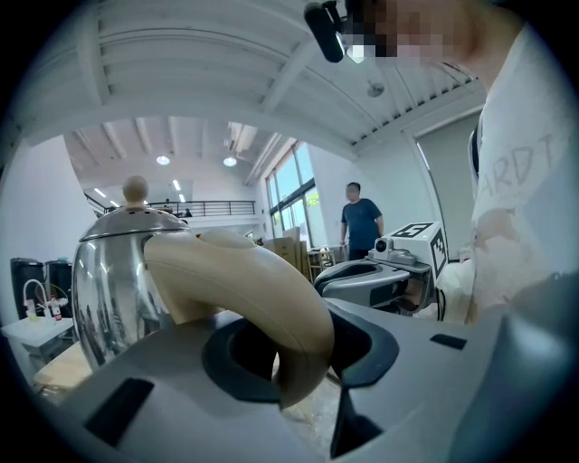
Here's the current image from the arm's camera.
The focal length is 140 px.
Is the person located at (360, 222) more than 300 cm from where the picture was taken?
Nope

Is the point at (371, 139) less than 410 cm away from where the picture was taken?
Yep

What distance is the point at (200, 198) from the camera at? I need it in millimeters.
5732 mm, roughly.

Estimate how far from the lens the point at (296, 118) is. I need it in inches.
I'd estimate 63.7 in.

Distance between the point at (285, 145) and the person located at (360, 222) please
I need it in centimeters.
Close to 432.0 cm.

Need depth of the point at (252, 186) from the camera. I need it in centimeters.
About 726.1 cm.

